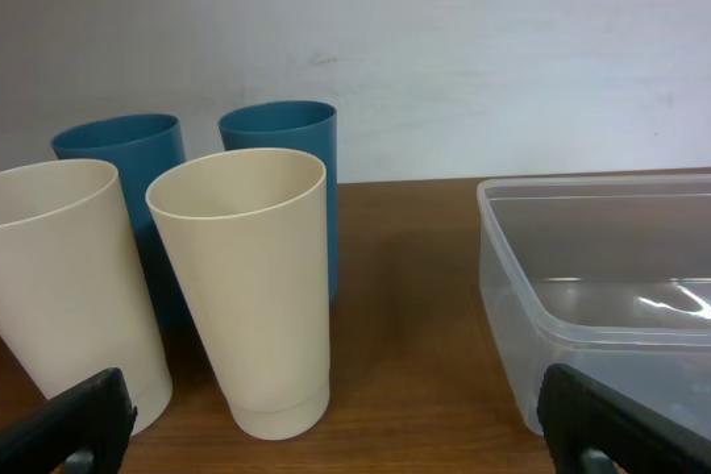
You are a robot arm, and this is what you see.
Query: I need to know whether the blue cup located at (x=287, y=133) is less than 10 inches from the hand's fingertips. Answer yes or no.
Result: yes
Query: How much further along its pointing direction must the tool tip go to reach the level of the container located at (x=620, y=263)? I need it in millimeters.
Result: 259 millimeters
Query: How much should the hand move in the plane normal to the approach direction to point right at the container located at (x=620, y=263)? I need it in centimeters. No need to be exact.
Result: right by 25 centimeters, down by 11 centimeters
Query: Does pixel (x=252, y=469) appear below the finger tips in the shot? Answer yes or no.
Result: yes
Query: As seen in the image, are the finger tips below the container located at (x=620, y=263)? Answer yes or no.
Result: yes
